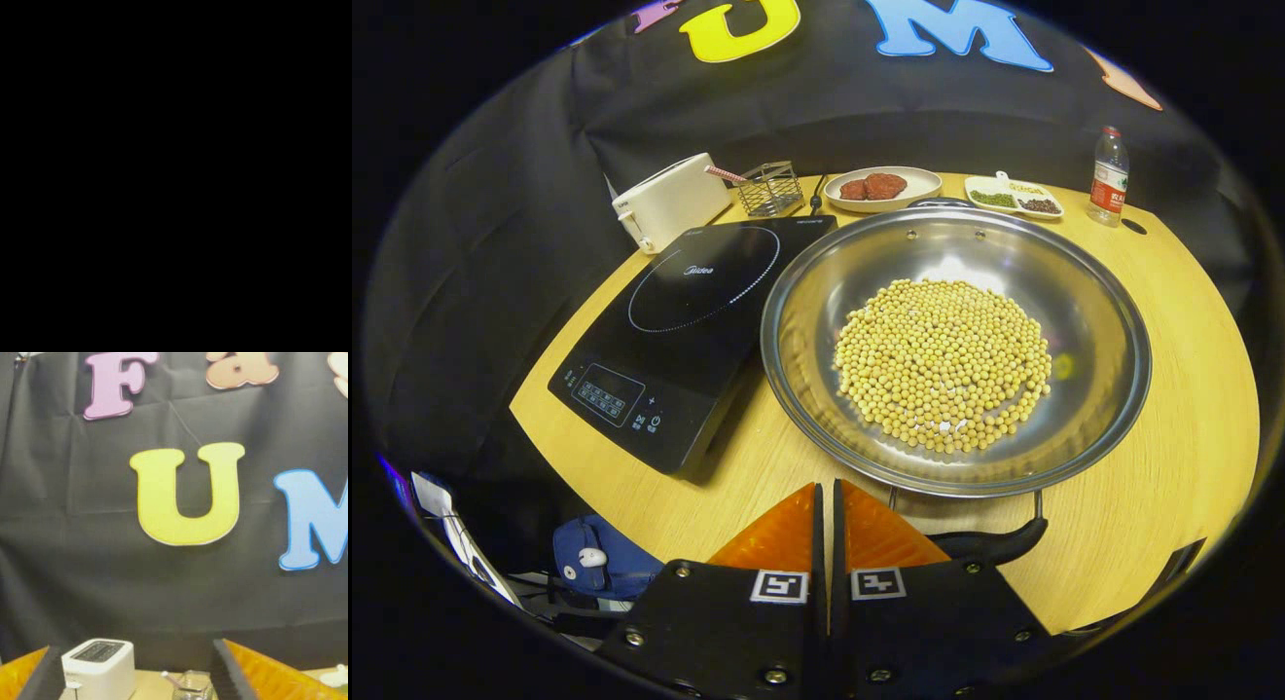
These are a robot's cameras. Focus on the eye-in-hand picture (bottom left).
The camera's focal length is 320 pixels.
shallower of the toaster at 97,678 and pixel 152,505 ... the toaster at 97,678
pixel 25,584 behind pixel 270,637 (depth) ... 163 mm
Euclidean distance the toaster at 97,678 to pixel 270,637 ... 501 mm
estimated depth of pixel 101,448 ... 1028 mm
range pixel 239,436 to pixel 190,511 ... 310 mm
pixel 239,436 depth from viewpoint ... 952 mm
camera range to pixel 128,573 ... 940 mm
